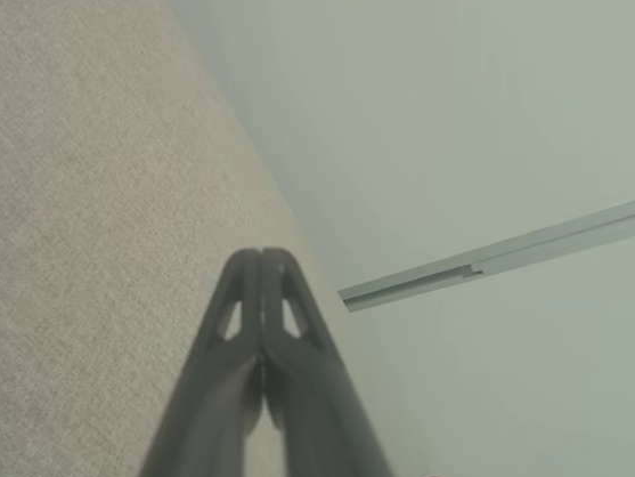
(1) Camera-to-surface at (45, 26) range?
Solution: About 263 mm.
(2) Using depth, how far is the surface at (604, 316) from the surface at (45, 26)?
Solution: About 1099 mm.
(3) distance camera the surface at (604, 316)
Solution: About 1092 mm.
